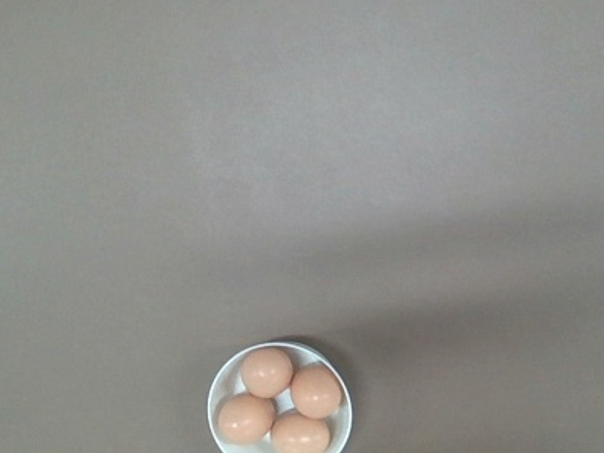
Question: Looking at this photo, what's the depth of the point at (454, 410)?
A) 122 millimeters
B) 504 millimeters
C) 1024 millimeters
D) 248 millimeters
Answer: B)

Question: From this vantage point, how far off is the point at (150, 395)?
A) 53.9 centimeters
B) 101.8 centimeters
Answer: A)

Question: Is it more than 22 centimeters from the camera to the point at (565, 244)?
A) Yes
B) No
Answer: A)

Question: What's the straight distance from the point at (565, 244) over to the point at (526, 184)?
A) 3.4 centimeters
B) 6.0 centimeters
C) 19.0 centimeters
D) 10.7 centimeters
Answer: B)

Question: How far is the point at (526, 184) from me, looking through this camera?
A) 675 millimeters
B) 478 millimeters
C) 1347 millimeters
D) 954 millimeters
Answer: B)

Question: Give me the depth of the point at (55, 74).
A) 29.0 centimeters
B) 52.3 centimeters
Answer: B)

